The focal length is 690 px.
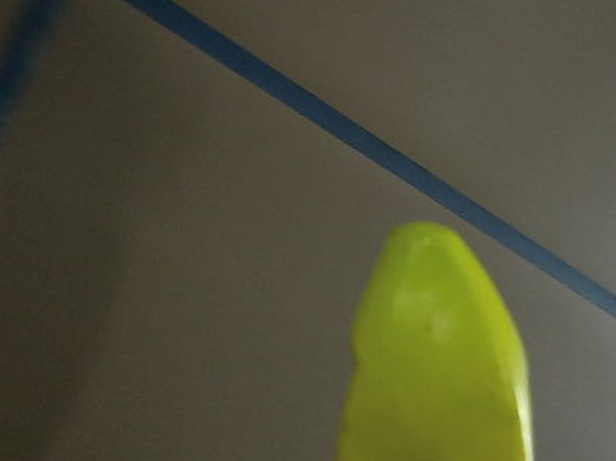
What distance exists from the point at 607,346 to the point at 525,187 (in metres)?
0.115

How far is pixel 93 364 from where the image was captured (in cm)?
27.1

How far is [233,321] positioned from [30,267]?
0.081 m

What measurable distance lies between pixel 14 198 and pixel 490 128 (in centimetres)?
21.9

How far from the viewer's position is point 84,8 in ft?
0.856

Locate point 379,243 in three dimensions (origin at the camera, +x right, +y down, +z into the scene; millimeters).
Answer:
(34, 6, 319)

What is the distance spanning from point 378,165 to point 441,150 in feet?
0.121

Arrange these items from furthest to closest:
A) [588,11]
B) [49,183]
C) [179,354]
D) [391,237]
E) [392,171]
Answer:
1. [588,11]
2. [392,171]
3. [179,354]
4. [49,183]
5. [391,237]

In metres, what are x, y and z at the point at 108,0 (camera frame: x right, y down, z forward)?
(-0.074, -0.086, 0.264)

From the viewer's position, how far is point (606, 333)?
1.272 ft

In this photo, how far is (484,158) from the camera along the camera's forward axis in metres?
0.342

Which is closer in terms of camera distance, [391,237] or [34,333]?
[391,237]

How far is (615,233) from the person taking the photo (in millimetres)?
385

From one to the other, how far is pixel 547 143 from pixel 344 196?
0.127m

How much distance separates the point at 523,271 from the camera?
357mm

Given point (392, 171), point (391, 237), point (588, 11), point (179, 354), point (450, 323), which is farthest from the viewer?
point (588, 11)

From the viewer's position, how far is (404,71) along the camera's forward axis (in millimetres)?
320

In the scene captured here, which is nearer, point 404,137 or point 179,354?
point 179,354

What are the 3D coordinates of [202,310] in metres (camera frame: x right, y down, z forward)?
(-0.043, 0.033, 0.287)

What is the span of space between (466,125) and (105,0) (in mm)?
174

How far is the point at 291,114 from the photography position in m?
0.297

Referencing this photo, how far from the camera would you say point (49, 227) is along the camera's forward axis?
262mm
